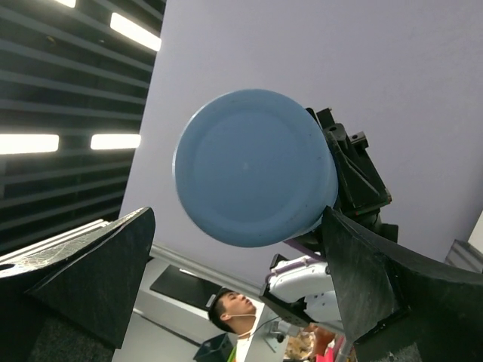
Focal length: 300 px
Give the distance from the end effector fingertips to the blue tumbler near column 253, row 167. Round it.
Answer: 4 cm.
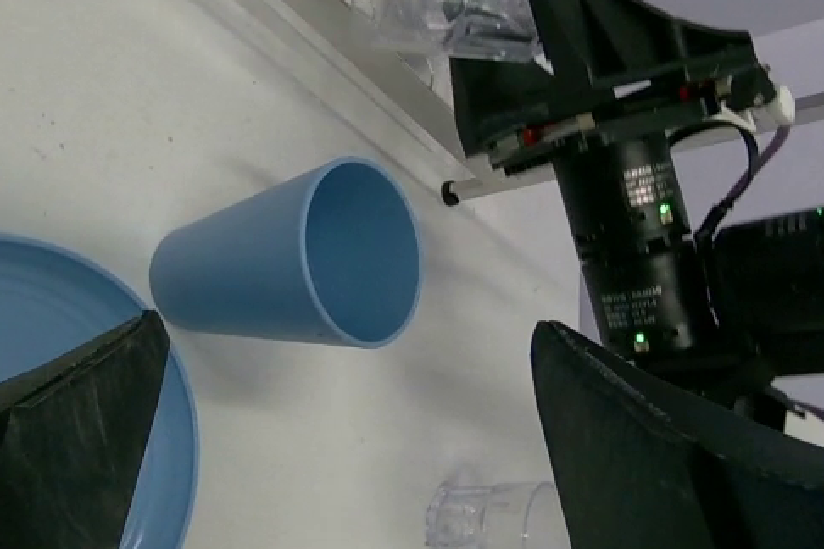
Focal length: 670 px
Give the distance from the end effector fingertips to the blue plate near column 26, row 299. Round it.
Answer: 21 cm.
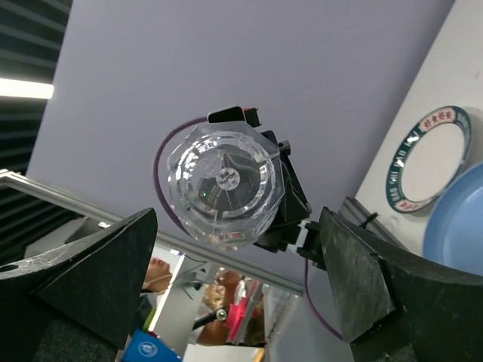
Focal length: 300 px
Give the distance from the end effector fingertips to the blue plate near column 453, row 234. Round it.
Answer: 39 cm.
